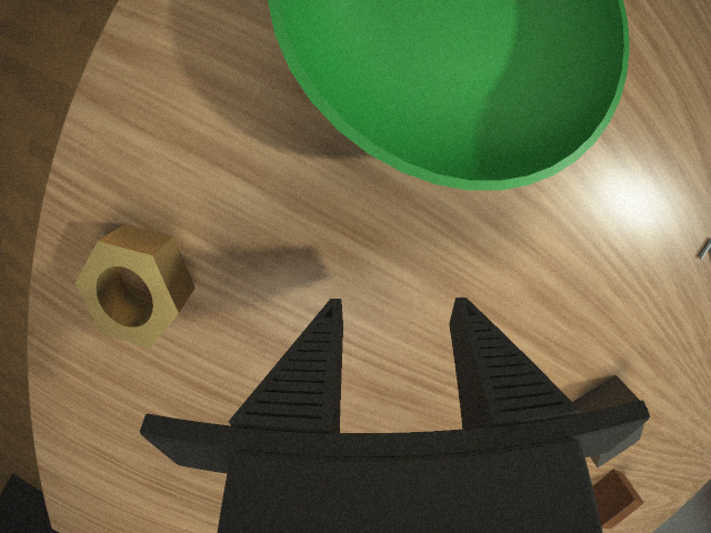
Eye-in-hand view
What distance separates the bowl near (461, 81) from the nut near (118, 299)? about 151 millimetres
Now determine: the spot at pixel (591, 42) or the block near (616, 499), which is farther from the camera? the block near (616, 499)
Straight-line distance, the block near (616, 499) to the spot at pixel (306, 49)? about 395 millimetres
